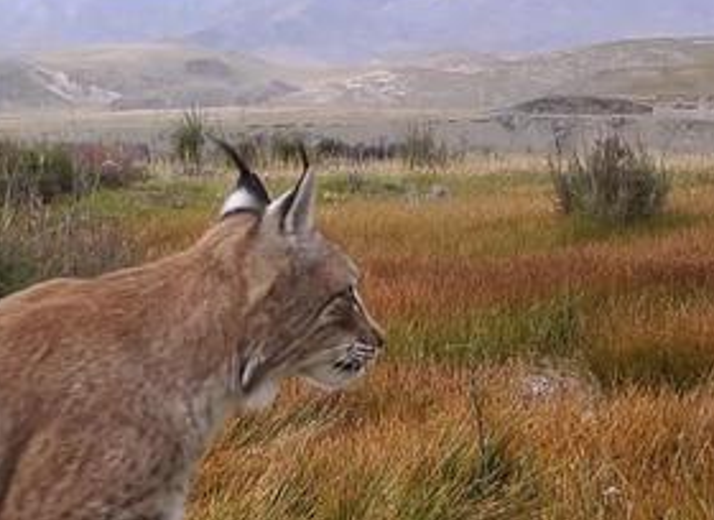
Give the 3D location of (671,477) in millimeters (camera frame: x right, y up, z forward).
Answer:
(1347, -932, 5754)

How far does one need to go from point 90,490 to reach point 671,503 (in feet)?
7.65

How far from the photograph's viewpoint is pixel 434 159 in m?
35.4

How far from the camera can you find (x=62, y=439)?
4198 mm

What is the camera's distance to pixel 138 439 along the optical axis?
423cm

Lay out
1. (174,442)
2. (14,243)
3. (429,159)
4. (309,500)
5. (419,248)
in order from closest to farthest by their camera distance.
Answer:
(174,442), (309,500), (14,243), (419,248), (429,159)

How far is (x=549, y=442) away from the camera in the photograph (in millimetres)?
6643

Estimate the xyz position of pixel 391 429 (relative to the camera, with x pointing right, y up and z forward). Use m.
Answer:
(0.18, -0.90, 7.17)

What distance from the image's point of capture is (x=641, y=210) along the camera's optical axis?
17.7m

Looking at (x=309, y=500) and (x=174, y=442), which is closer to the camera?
(x=174, y=442)

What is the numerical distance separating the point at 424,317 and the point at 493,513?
4.88m

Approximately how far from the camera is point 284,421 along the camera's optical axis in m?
7.68

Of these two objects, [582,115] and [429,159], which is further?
[582,115]

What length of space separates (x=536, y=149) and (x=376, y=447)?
42.3m

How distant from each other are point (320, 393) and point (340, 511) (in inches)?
99.6

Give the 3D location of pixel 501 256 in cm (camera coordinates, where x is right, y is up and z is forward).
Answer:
(153, 4, 1449)

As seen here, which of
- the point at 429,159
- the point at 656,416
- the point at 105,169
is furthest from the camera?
the point at 429,159

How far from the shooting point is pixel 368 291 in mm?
12083

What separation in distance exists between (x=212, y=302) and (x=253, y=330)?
7.4 inches

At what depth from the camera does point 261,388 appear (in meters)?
4.99

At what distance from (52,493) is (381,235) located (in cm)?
1294

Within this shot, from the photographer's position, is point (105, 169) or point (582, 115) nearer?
point (105, 169)

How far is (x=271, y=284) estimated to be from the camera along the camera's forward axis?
5.00 metres
